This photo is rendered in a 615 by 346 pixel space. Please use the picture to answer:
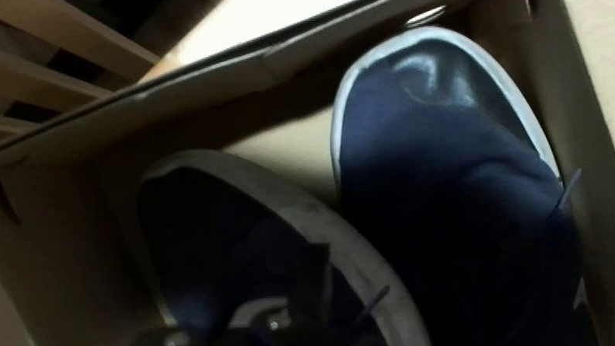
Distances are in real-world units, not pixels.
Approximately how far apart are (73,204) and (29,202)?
0.038 meters

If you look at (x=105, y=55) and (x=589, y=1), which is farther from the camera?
(x=105, y=55)

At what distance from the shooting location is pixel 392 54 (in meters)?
0.244

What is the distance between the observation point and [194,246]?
267 millimetres

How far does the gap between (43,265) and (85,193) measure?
0.073 meters

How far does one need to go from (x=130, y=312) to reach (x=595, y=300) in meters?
0.240

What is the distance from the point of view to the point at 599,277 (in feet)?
0.881

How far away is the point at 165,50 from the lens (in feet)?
3.616

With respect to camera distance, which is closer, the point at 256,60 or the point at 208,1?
the point at 256,60

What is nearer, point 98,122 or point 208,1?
point 98,122

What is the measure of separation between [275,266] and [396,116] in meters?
0.085

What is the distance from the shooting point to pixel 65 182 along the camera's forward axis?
29.0 cm

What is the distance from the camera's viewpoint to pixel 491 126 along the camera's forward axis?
0.241m

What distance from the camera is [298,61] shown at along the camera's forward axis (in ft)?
0.849

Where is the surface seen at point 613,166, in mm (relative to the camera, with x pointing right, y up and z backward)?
(117, 3, -207)

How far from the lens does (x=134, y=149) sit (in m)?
0.330

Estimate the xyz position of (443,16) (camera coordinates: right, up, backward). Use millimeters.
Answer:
(75, 86, -312)

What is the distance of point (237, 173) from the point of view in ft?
0.862

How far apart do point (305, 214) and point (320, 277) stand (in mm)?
117

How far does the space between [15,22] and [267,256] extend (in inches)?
6.85

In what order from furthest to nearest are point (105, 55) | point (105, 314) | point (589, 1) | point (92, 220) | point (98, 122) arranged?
point (105, 55) > point (92, 220) > point (105, 314) > point (98, 122) > point (589, 1)

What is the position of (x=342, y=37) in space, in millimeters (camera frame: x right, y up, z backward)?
(15, 57, -244)

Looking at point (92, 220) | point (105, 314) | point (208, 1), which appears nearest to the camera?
point (105, 314)
